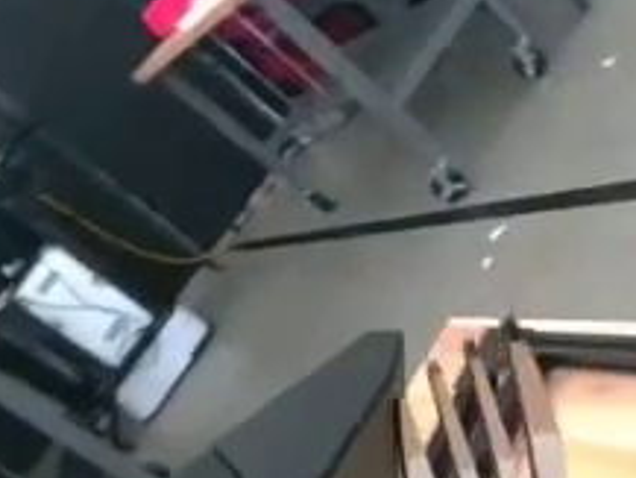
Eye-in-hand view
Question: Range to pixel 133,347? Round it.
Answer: 438 cm

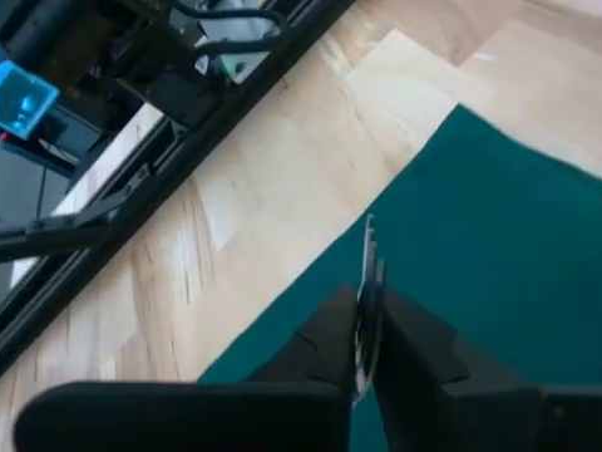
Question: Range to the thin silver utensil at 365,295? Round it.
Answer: 9 cm

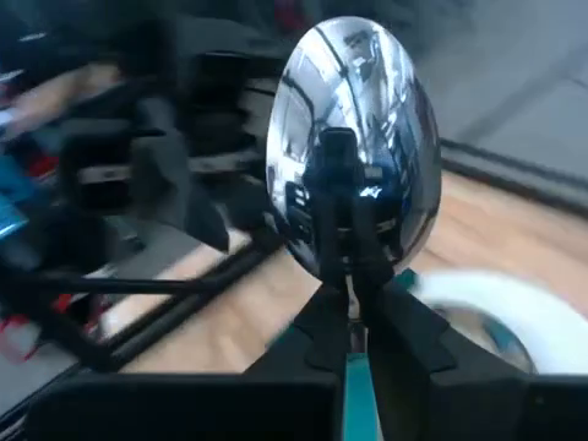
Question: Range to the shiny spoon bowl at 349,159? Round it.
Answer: 9 cm

